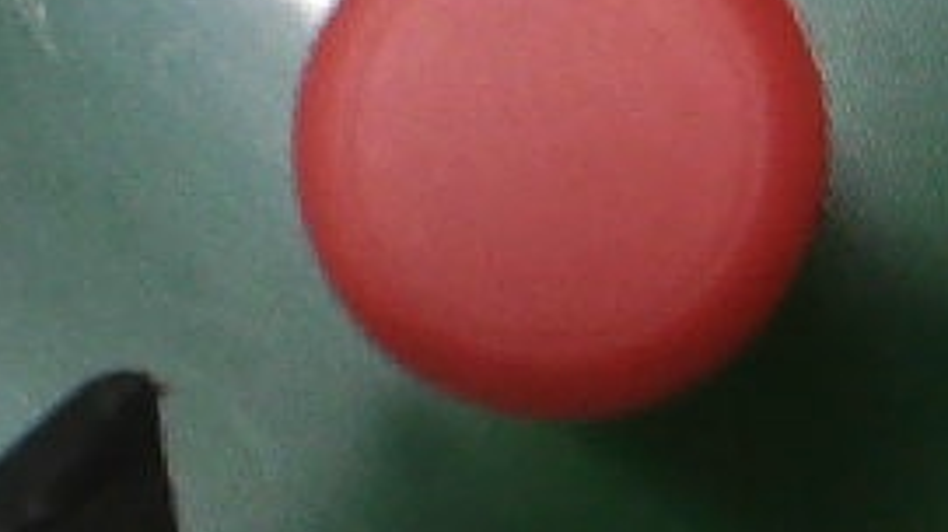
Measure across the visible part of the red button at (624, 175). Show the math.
Real size ≈ 3.6 cm
Edges: (325, 26), (794, 261)
Size in pixels = √((794 - 325)² + (261 - 26)²) = 525 px
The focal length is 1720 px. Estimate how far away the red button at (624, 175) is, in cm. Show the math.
Depth = focal length × real size / size in pixels = 1720 × 3.6 / 525 = 11.8 cm
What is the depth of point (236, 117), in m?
0.196
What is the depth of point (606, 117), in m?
0.115
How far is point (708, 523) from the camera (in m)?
0.188
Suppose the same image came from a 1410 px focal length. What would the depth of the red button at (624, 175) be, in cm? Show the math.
Depth = focal length × real size / size in pixels = 1410 × 3.6 / 525 = 9.7 cm
